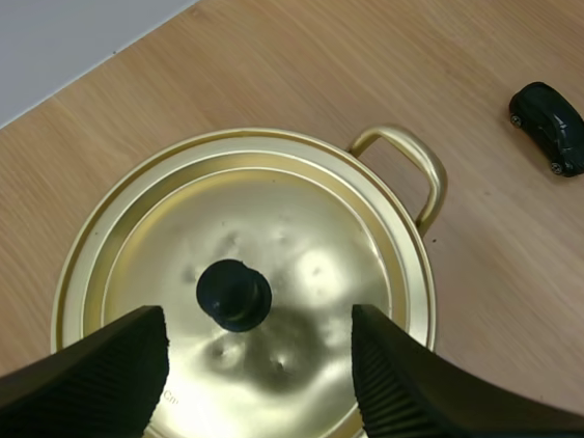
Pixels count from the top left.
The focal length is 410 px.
### Tell me: the surface at <340, 53> or the surface at <173, 191>, which is nearer the camera? Tell me briefly.
The surface at <173, 191> is in front.

### What's the camera's distance to the surface at <30, 322>? Tell me briefly.
Around 25.8 cm.

### Which sits in front relative to the camera, the surface at <550, 204> or the surface at <215, 88>? Tell me briefly.
Closer: the surface at <550, 204>

### Figure out whether the surface at <578, 97> or the surface at <290, 345> is nearer the camera. Tell me briefly.
Pretty sure it's the surface at <290, 345>.

### How far is the surface at <173, 191> to the surface at <290, 345>? Tell me briefly.
About 9.5 cm.

### If you measured straight from the surface at <30, 322> to the surface at <340, 53> with a ruler, what would you get? Tell me briefly.
I'd say 28.4 cm.

### What's the straight distance from the surface at <215, 88> over to the surface at <550, 204>? Tell me briefly.
Around 24.7 cm, point to point.

